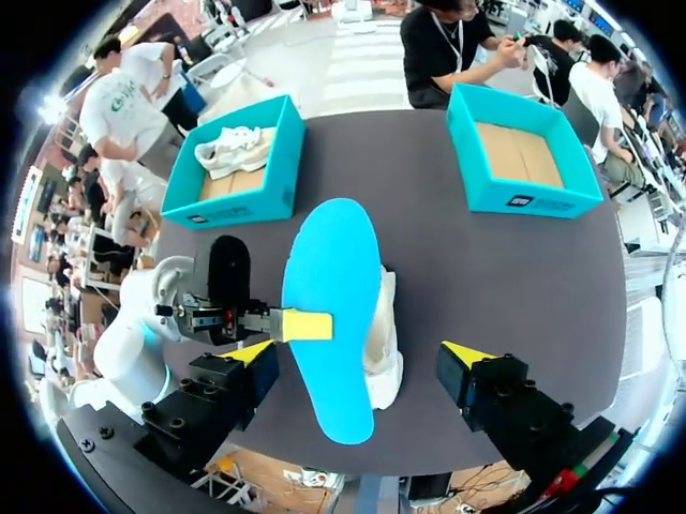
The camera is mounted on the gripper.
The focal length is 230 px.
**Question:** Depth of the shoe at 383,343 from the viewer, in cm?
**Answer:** The shoe at 383,343 sits about 33.8 cm away.

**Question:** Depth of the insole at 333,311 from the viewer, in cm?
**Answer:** The insole at 333,311 sits about 18.3 cm away.

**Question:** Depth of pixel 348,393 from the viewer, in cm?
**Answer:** Pixel 348,393 sits about 18.2 cm away.

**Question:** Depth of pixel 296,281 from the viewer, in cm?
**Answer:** Pixel 296,281 sits about 19.4 cm away.

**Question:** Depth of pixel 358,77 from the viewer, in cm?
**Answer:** Pixel 358,77 sits about 159.6 cm away.

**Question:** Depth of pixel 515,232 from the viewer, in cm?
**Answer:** Pixel 515,232 sits about 43.5 cm away.

